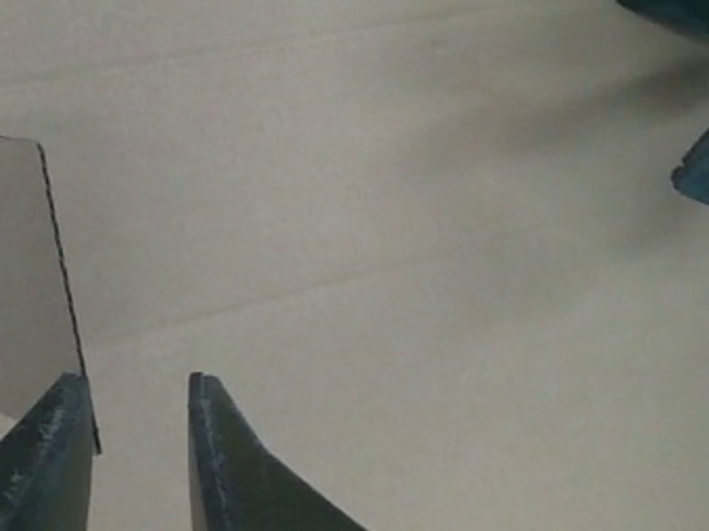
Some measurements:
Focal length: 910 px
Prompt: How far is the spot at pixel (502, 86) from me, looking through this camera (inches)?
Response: 9.7 inches.

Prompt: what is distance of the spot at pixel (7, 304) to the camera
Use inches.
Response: 6.3 inches.

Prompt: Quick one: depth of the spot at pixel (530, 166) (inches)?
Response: 10.2 inches.

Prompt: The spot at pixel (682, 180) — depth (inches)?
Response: 7.6 inches.

